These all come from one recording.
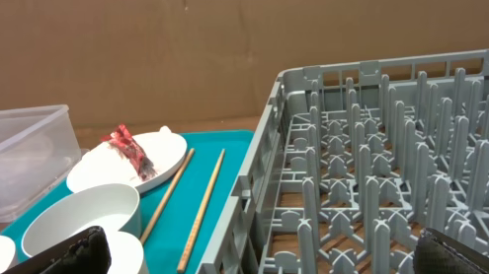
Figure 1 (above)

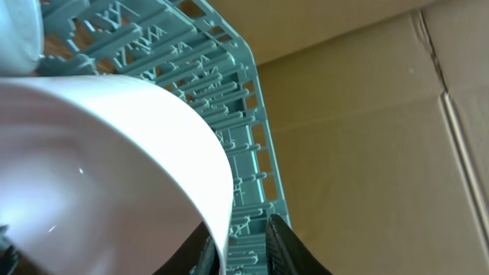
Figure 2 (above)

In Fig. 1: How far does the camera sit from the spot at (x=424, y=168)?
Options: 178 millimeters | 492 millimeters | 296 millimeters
296 millimeters
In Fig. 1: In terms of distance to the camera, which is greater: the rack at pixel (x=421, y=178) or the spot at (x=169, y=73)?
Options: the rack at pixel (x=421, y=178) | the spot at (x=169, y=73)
the spot at (x=169, y=73)
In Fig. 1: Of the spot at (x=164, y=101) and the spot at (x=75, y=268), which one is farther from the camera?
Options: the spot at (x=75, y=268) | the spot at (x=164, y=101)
the spot at (x=164, y=101)
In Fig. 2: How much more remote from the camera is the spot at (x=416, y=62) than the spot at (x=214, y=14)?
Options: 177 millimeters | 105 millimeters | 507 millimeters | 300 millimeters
177 millimeters
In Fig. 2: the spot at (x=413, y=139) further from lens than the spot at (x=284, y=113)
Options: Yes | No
No
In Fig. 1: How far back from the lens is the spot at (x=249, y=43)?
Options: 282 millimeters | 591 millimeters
591 millimeters
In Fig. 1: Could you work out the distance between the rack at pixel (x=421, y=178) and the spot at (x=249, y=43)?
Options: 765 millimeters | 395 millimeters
395 millimeters
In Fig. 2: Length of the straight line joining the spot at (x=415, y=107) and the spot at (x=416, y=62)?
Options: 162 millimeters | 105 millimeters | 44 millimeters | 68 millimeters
105 millimeters
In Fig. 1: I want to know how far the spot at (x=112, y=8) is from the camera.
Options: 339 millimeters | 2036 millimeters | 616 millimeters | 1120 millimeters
616 millimeters
